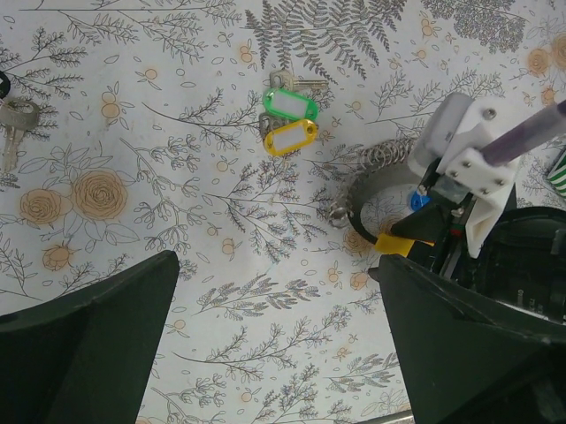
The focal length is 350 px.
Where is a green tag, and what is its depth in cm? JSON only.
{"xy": [284, 103], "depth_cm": 29.2}
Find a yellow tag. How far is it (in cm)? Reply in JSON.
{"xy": [297, 134], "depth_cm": 29.6}
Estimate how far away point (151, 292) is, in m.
0.120
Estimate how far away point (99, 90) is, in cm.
25.8
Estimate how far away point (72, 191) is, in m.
0.257
